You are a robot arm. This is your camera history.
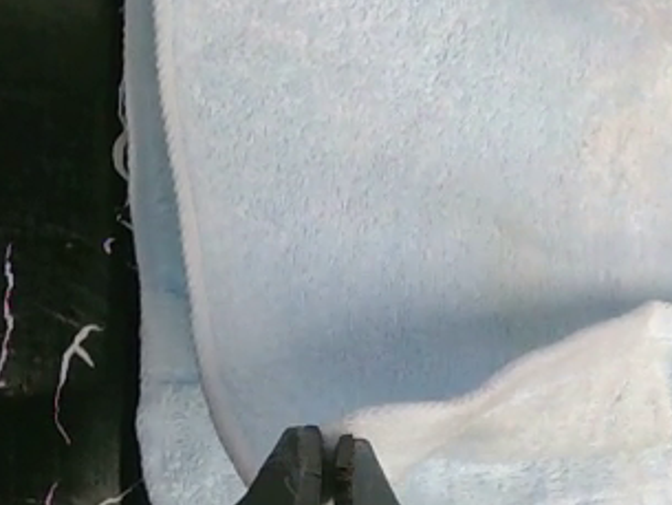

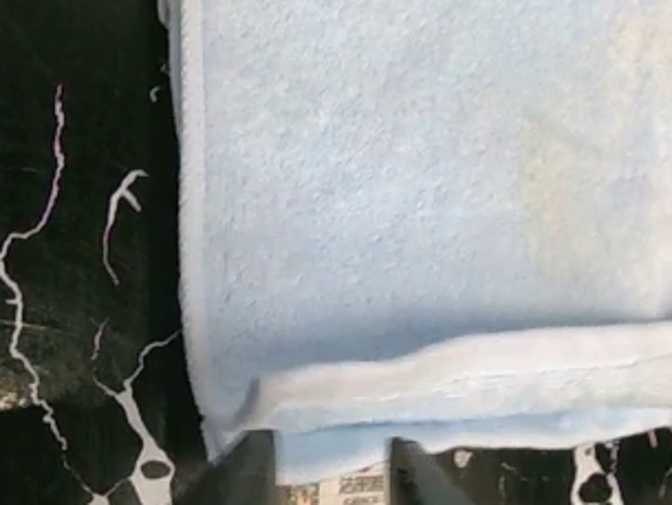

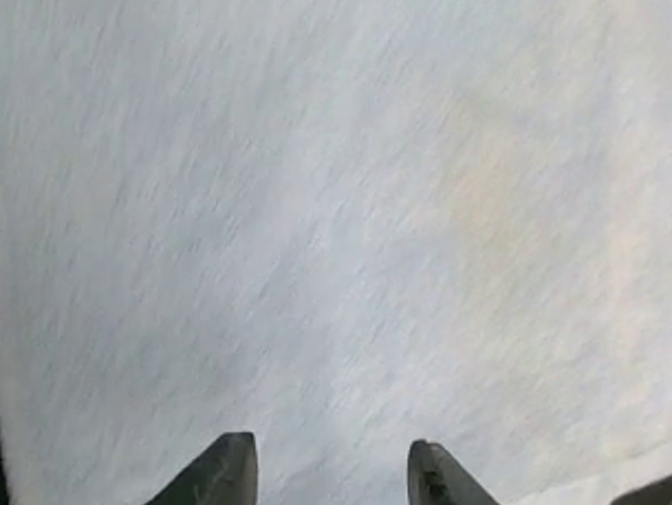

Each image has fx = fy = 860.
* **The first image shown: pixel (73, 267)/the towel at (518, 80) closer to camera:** Pixel (73, 267).
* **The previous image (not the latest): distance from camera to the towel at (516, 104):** 27.6cm.
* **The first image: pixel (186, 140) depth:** 21.5cm.
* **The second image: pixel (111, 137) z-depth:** 20.5cm.
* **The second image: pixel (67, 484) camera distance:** 18.9cm.
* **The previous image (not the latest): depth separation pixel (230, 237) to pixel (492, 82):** 5.9cm.
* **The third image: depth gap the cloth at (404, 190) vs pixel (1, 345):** 5.4cm.
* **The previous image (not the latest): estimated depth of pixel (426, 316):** 24.4cm.
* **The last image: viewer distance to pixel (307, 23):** 19.6cm.
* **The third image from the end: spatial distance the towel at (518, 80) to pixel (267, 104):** 9.5cm.
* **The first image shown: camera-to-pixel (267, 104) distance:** 23.0cm.
